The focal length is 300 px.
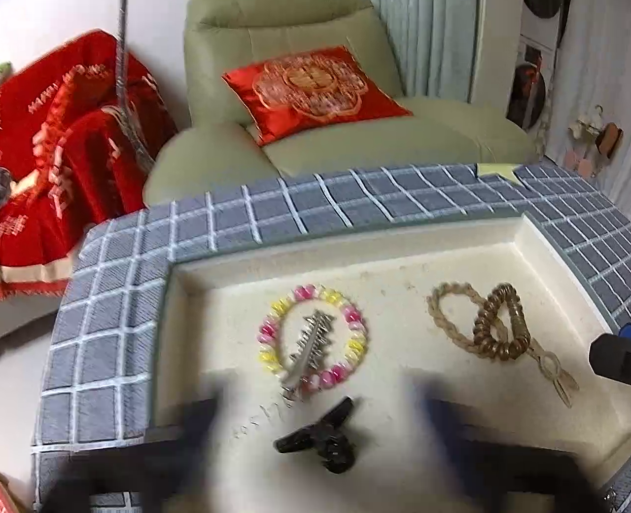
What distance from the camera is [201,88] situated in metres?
0.845

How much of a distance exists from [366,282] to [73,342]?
0.757ft

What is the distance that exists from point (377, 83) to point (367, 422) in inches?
45.30

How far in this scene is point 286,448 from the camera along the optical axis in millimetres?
120

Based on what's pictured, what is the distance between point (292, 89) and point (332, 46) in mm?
384

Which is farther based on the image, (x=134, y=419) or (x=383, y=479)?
(x=134, y=419)

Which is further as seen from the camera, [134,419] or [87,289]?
[87,289]

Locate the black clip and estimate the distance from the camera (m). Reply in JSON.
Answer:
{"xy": [318, 438], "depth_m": 0.117}

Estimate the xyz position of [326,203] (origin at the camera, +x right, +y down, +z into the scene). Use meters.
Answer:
(0.010, -0.051, 0.291)

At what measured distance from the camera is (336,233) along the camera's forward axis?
20.5 centimetres

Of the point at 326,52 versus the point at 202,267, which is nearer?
the point at 202,267

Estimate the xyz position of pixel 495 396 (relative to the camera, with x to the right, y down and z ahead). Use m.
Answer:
(0.104, 0.077, 0.139)

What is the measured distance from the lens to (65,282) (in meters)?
0.615

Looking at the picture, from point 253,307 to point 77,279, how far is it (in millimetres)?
191

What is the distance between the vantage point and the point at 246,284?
0.687 feet

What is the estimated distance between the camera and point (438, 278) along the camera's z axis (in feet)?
0.683

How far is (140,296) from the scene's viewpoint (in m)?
0.212

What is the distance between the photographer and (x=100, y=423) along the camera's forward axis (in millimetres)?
133
